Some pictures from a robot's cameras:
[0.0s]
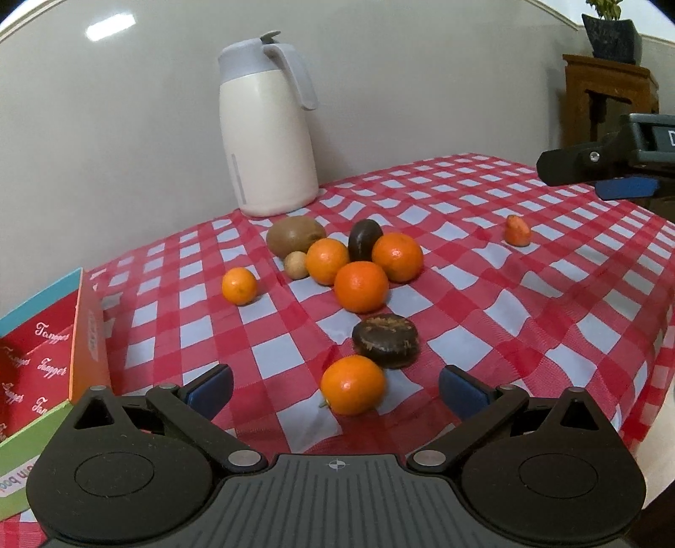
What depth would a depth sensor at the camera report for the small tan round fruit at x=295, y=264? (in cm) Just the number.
26.8
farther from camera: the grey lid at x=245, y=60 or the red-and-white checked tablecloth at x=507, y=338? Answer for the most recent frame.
grey lid
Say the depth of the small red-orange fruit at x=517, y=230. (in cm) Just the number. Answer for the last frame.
26.8
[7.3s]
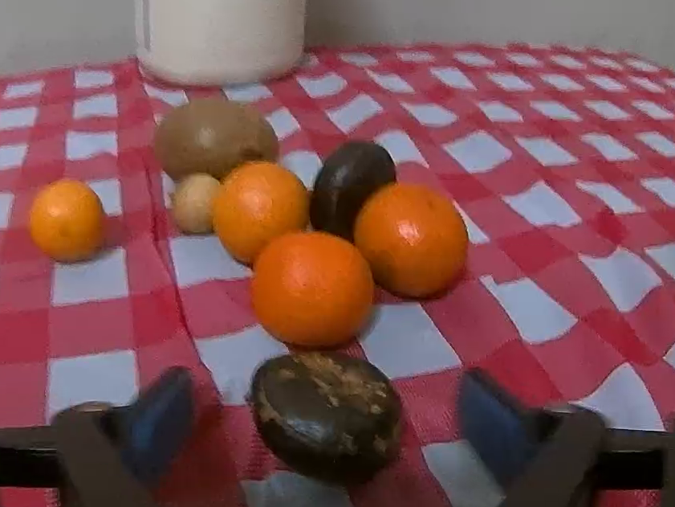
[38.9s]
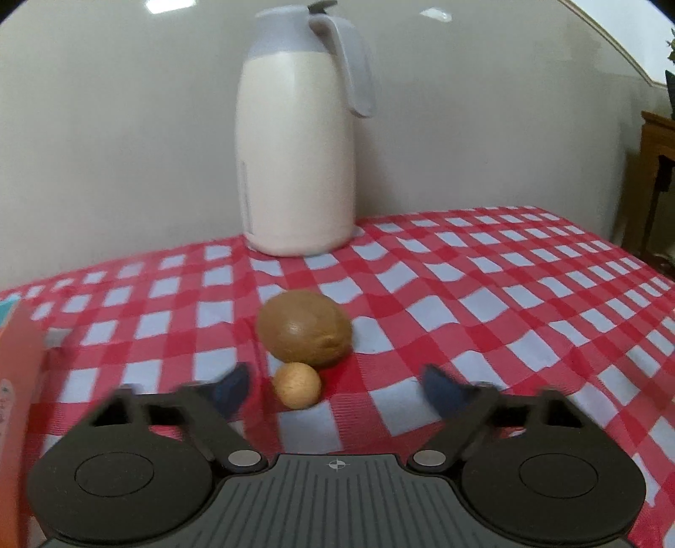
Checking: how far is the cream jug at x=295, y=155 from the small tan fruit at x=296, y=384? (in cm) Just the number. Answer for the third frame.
20.3
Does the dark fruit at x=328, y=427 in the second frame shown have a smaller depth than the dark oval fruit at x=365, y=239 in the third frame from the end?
Yes.
